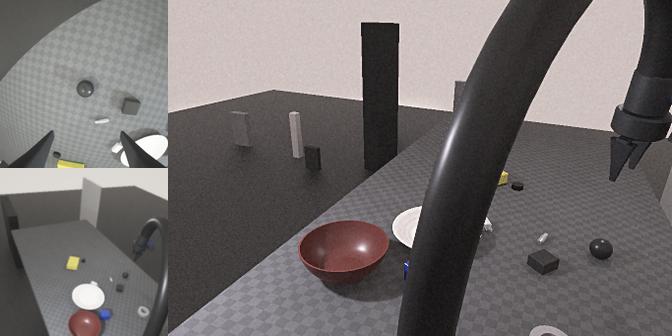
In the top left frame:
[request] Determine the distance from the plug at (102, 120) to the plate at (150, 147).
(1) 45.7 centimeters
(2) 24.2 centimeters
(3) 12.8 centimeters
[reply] (2) 24.2 centimeters
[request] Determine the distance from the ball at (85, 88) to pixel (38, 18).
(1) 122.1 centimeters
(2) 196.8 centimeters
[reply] (1) 122.1 centimeters
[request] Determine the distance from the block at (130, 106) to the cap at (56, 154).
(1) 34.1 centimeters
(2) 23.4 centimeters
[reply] (1) 34.1 centimeters
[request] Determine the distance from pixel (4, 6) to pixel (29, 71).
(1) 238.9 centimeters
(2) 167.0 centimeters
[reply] (2) 167.0 centimeters
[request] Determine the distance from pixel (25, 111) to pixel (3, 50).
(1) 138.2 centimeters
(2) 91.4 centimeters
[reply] (1) 138.2 centimeters
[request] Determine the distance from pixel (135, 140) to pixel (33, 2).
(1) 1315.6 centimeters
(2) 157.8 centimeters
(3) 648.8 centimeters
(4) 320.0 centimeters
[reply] (2) 157.8 centimeters
